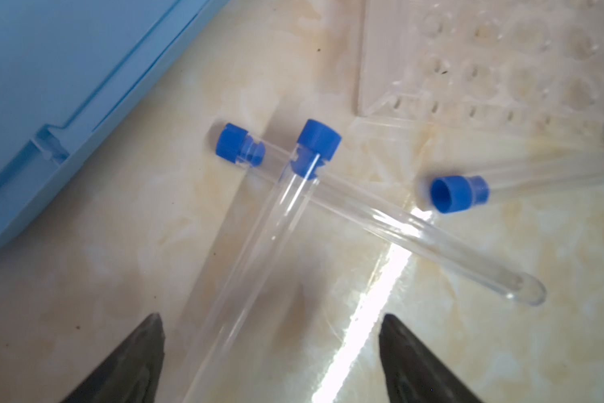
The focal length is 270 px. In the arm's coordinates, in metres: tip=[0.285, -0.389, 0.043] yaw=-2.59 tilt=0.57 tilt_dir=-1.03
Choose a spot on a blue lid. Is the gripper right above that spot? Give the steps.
Blue lid: pixel (458, 192)
Where the gripper would land: (266, 297)
Offset right in the picture: about 0.084 m
Offset up in the picture: about 0.045 m
Picture right, in the arm's axes = (cos(yaw), sin(yaw)) = (cos(-2.59), sin(-2.59)) = (-0.852, -0.524)
Picture up, in the arm's axes = (-sin(yaw), cos(yaw)) = (0.524, -0.852)
Move = offset right * picture right + offset up * picture up = 0.084 * (-0.852, -0.524) + 0.045 * (0.524, -0.852) = (-0.048, -0.082) m
New position = tip + move = (0.285, -0.389) + (-0.048, -0.082) = (0.237, -0.471) m
Length of the move = sqrt((-0.048)^2 + (-0.082)^2) = 0.095 m
Lined up (within 0.02 m)? 0.095 >= 0.02, so no
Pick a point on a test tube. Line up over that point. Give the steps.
Test tube: pixel (501, 184)
Where the gripper would land: (266, 297)
Offset right in the picture: about 0.116 m
Offset up in the picture: about 0.049 m
Picture right, in the arm's axes = (cos(yaw), sin(yaw)) = (cos(-2.59), sin(-2.59)) = (-0.852, -0.524)
Picture up, in the arm's axes = (-sin(yaw), cos(yaw)) = (0.524, -0.852)
Move = offset right * picture right + offset up * picture up = 0.116 * (-0.852, -0.524) + 0.049 * (0.524, -0.852) = (-0.073, -0.103) m
New position = tip + move = (0.285, -0.389) + (-0.073, -0.103) = (0.212, -0.492) m
Length of the move = sqrt((-0.073)^2 + (-0.103)^2) = 0.126 m
Already lined up (within 0.02 m)? 0.126 >= 0.02, so no
